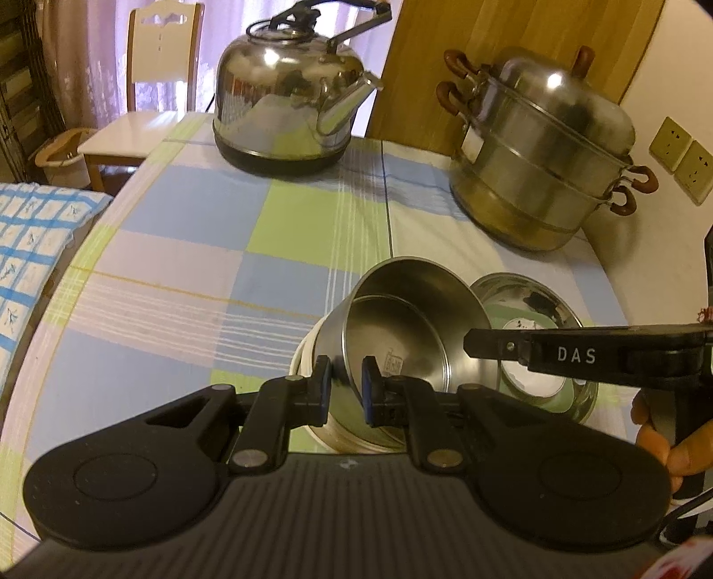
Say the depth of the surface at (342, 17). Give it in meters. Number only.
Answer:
0.979
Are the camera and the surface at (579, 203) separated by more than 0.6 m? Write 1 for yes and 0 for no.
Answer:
0
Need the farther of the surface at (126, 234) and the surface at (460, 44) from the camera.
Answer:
surface at (460, 44)
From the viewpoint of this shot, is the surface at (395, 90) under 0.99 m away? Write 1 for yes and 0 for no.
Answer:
1
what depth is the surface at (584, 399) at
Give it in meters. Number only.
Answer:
0.294
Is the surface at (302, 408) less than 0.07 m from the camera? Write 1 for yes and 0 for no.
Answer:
0
